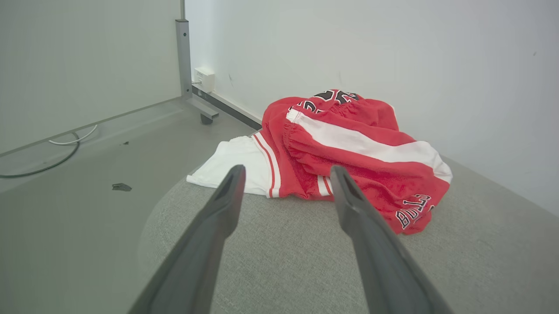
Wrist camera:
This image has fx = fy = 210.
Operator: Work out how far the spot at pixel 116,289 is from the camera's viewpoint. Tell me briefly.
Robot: It's about 0.398 m away.
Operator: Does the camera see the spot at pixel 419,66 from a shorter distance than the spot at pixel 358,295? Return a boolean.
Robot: False
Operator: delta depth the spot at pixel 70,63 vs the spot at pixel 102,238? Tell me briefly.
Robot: Approximately 0.075 m.
